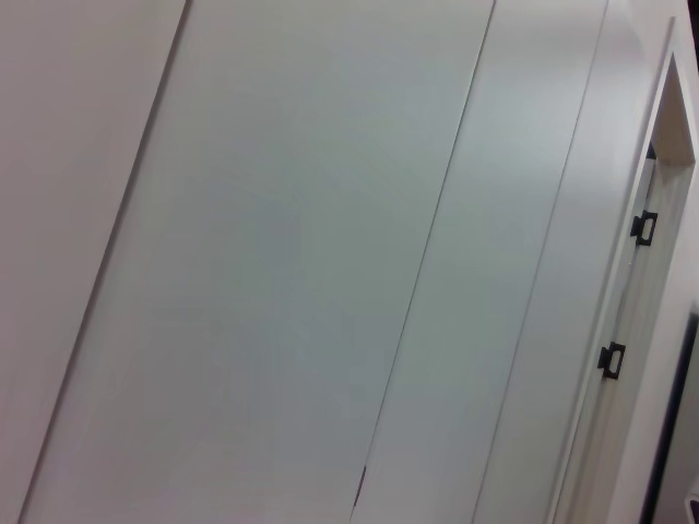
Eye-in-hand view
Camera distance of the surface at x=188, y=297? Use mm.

436

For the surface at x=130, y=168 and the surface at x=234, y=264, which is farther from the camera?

surface at x=234, y=264

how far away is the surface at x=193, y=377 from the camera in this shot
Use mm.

452

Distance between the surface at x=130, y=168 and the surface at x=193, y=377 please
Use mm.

148

